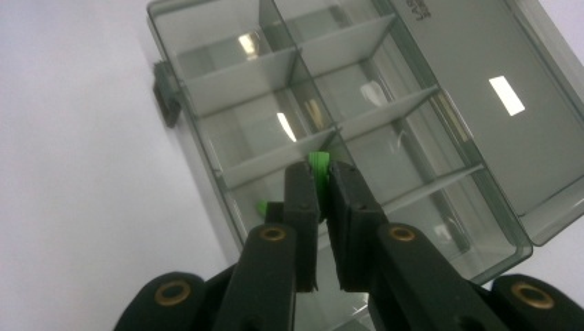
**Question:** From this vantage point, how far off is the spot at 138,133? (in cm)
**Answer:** About 17.7cm.

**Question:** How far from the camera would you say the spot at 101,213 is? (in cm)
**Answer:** About 16.5cm.

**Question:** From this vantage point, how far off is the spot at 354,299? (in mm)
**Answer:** About 170mm.

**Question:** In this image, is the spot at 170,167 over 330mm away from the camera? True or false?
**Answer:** False.

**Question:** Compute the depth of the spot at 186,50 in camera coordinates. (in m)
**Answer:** About 0.192m.

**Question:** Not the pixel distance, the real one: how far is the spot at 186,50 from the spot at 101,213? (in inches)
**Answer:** About 4.4in.

